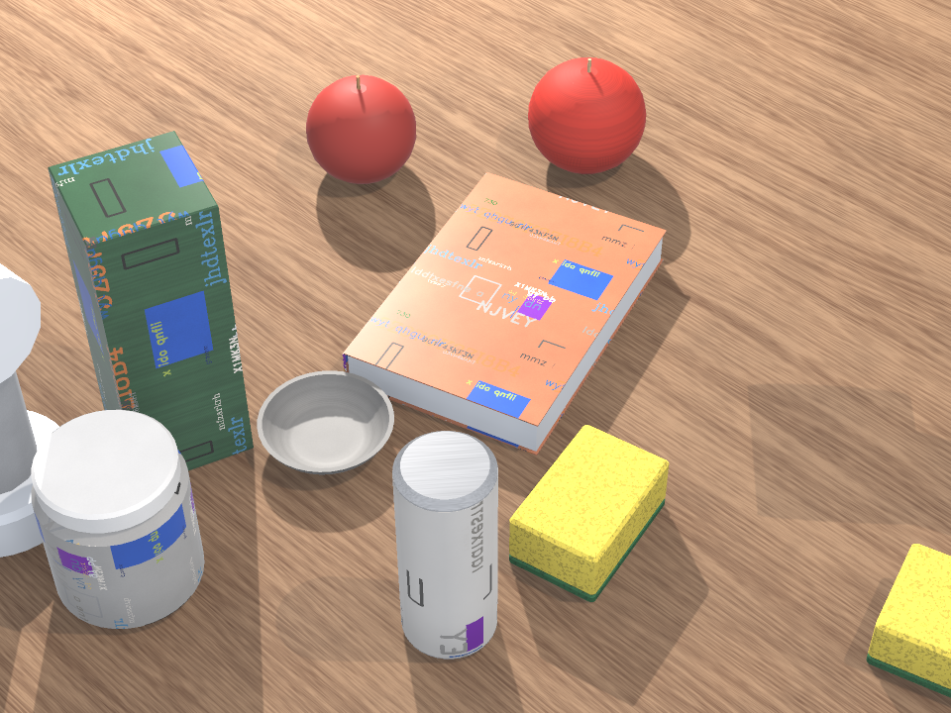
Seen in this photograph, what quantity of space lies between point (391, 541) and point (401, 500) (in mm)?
145

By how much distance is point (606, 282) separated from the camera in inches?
44.12

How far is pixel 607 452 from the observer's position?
1004mm

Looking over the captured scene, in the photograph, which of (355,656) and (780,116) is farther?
(780,116)

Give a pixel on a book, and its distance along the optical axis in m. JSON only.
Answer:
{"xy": [507, 311], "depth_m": 1.103}

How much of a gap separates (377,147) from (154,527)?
1.219ft

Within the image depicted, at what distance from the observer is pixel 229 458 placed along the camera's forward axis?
1.053 m

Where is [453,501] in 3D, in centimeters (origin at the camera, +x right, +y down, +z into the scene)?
(-1.1, 7.1, 85.7)

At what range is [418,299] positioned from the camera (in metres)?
1.111

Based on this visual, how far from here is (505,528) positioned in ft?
3.329

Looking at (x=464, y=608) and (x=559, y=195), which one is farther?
(x=559, y=195)

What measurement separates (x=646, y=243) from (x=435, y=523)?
1.147ft

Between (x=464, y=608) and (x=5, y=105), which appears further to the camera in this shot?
(x=5, y=105)

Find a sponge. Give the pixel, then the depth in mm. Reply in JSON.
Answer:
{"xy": [587, 512], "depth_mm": 973}

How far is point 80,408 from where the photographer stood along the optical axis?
3.554 ft

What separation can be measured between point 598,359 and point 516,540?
0.574 feet

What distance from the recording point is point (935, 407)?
3.542ft

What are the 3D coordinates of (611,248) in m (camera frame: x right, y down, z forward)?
(0.089, -0.071, 1.144)

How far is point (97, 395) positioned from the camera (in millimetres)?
1091
